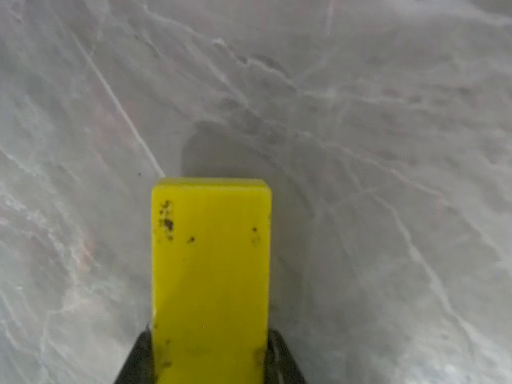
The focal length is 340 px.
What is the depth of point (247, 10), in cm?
8.9
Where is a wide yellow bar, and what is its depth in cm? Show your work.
Location: (212, 215)
Endpoints: (152, 317), (267, 317)
Size in the image = 267 - 152 = 115 px
True size ≈ 2.6 cm
Depth = focal length · true size / size in the image = 340 · 2.6 / 115 = 7.7 cm
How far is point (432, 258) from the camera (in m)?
0.082
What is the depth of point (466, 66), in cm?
7.7
